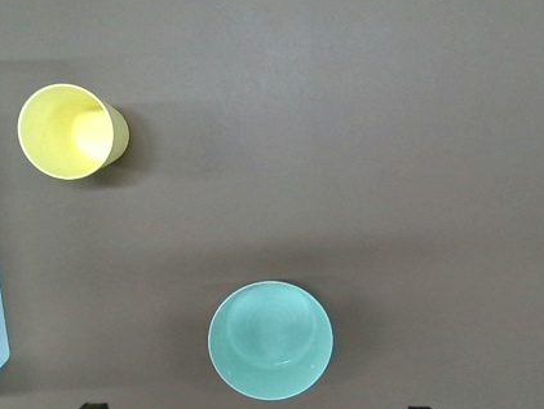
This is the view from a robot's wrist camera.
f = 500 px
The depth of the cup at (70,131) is 482 millimeters.
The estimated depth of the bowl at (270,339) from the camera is 516 millimeters.
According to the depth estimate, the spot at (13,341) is 528 millimeters from the camera.
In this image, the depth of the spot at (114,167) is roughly 503 millimeters.
